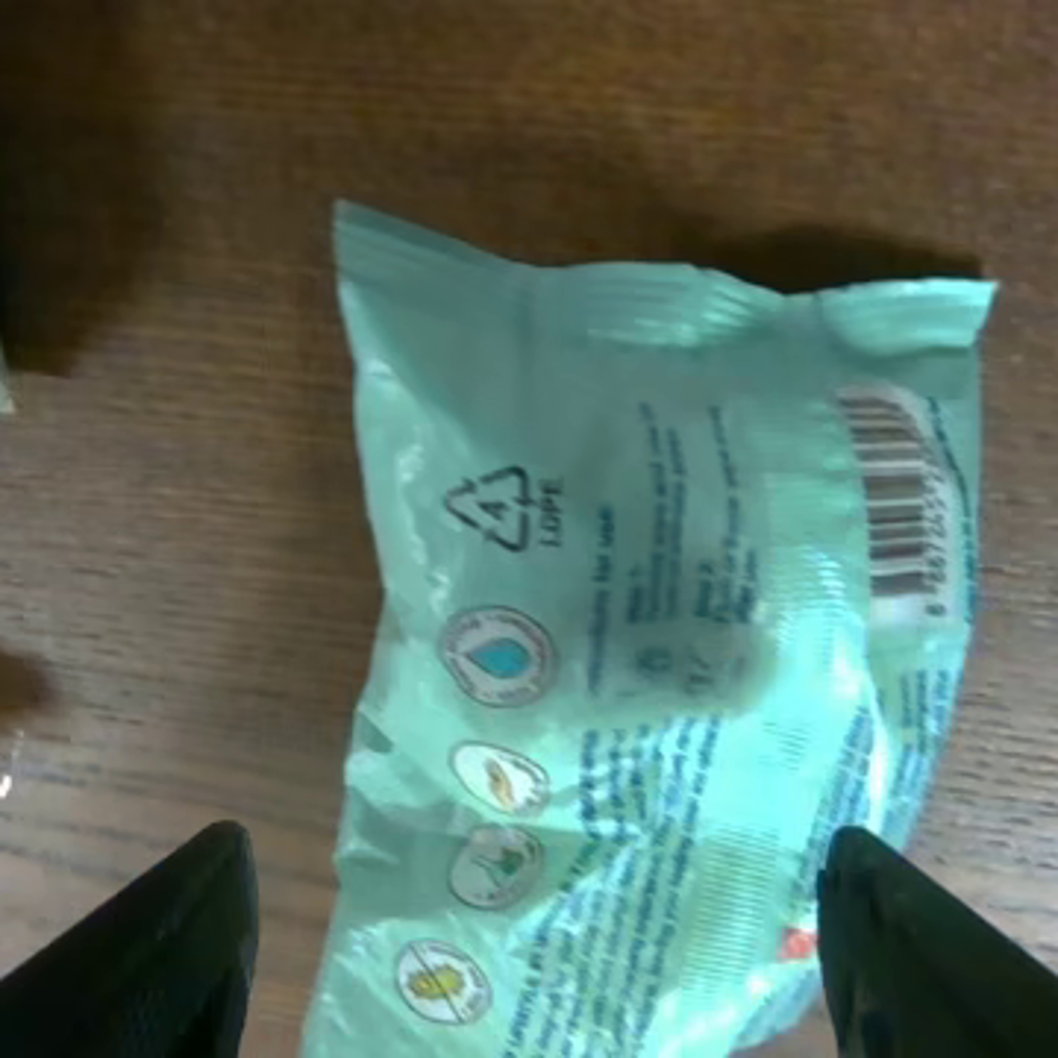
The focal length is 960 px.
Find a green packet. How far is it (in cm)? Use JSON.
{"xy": [668, 442], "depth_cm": 10.1}
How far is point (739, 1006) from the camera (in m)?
0.119
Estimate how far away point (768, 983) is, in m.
0.118
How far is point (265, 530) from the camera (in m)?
0.153
